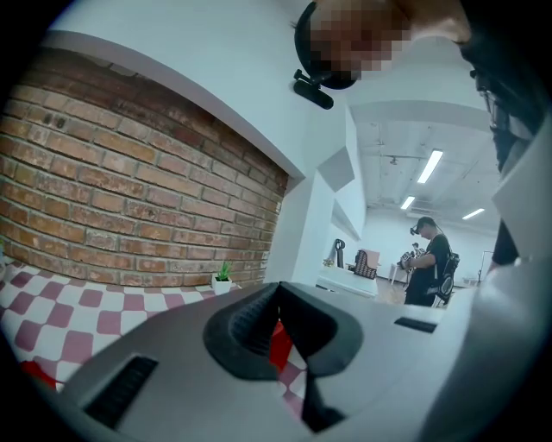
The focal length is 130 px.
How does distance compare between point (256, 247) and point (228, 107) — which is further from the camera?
point (256, 247)

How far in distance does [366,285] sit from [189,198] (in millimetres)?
1489

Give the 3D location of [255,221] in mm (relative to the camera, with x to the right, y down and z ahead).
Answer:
(-112, 9, 687)

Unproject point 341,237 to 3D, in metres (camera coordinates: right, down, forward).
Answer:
(1.270, 0.353, 2.381)

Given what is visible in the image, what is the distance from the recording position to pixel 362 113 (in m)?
0.779

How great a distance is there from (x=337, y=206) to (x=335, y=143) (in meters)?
0.837

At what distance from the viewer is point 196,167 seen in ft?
1.381

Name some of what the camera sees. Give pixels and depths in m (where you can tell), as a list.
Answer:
- brick wall (129, 190)
- small potted plant (222, 278): 0.495 m

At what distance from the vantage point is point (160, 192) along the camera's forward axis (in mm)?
344

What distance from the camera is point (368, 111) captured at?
2.423ft

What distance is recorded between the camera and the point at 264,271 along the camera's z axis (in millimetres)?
794

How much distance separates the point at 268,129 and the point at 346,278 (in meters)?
1.378

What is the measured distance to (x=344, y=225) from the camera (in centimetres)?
236.7

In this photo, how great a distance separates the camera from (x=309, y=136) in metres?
0.731

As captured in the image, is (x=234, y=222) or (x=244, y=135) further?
(x=234, y=222)

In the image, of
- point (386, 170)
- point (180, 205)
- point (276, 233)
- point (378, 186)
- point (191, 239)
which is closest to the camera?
point (180, 205)

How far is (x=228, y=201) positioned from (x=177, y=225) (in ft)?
0.763

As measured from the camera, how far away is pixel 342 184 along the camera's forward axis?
949 millimetres
